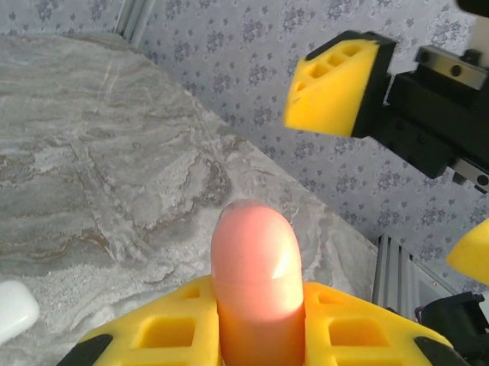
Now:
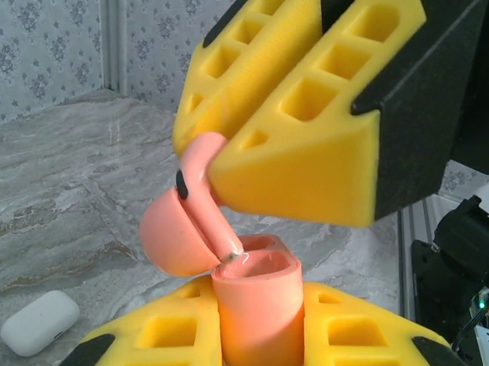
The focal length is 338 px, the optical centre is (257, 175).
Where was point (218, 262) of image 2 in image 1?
moved
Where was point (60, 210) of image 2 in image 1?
[39, 170]
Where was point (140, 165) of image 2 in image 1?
[138, 141]
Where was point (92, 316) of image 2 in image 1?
[50, 321]
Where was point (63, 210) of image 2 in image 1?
[43, 171]
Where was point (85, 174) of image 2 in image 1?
[76, 133]
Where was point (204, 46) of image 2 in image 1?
moved
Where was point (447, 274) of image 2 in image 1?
hidden
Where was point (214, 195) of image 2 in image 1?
moved
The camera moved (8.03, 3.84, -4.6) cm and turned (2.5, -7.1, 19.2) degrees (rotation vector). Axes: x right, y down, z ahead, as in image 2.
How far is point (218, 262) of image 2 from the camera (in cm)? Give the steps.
Same point in image 1: it moved, so can't triangulate
Depth by eye ≈ 7.5 cm
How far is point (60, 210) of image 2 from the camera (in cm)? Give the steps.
Same point in image 1: (39, 170)
Lens distortion: small
Without the rotation = (39, 170) rotated by (-2.5, 7.1, -19.2) degrees = (105, 245)
Disparity in x = 105 − 60 = 45 px
Pixels from centre = 105 − 257 = -152 px
Depth = (focal length × move right − pixels from centre × move ahead) / disparity = (338 × 8.03 − (-152) × (-4.6)) / 45 = (2714.14 − 699.2) / 45 = 2014.94 / 45 = 44.8 cm
